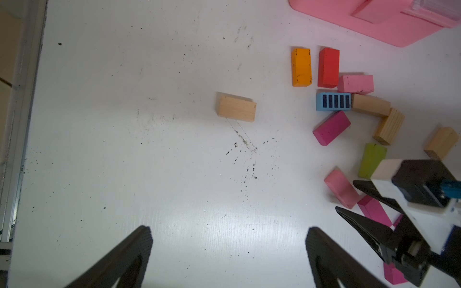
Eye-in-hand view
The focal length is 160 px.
Input: Before I go further, how long is the plain wood block @ <239, 109>?
a. 265 mm b. 564 mm c. 124 mm d. 58 mm
Output: d.
Input: Before I go further, how long is the magenta block @ <336, 124>?
a. 105 mm b. 63 mm
Output: b.
Input: Do you know how wide the magenta block @ <336, 124> is?
a. 32 mm b. 15 mm
Output: a.
Input: How much jaw opening does the plain wood block @ <239, 109> require?
a. 21 mm b. 14 mm c. 31 mm d. 47 mm
Output: c.
Input: Could you tell me whether the red block @ <329, 57> would fit into a gap 74 mm wide?
a. Yes b. No
Output: a.
